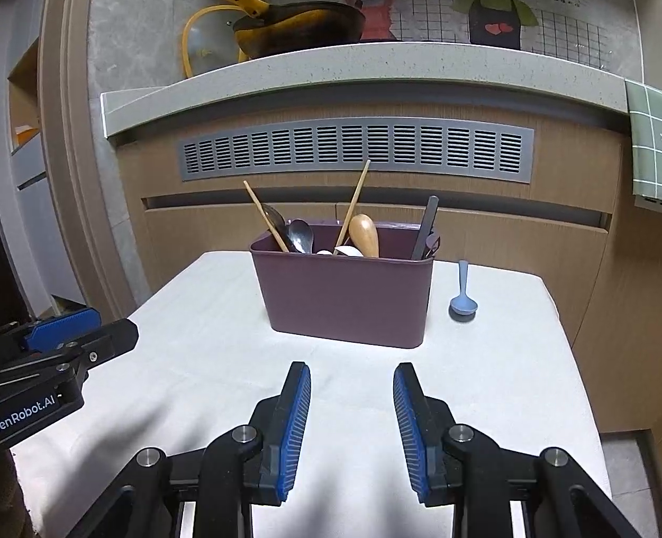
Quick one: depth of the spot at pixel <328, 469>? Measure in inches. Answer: 8.4
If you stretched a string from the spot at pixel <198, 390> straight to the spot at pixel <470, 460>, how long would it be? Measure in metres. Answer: 0.298
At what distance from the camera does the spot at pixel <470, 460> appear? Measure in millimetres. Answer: 62
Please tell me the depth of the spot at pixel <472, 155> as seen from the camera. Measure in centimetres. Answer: 40.1
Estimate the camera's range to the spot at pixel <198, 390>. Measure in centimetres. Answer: 29.5
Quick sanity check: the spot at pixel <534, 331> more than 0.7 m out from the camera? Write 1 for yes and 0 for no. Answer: 0
